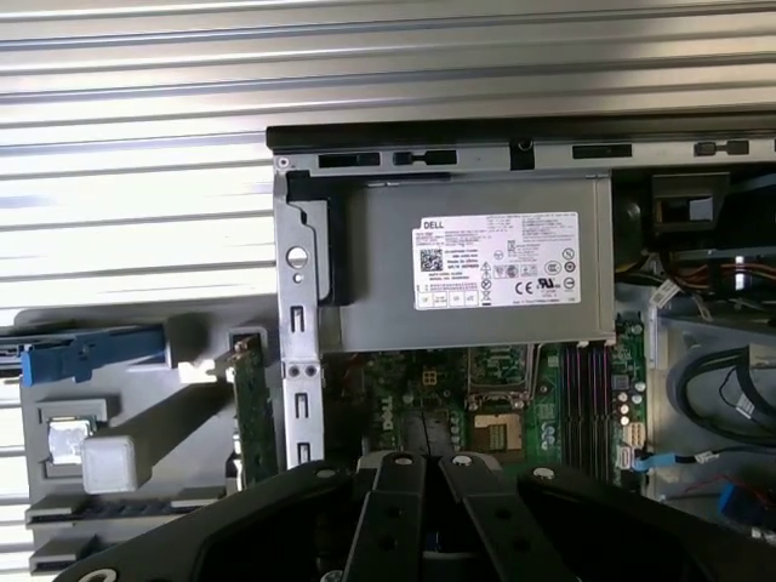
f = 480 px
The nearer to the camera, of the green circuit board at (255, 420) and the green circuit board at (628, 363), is the green circuit board at (255, 420).
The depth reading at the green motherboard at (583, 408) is 36.8 cm.
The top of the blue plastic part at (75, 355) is 16.2 cm above the table.
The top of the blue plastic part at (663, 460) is 2.2 cm above the table.
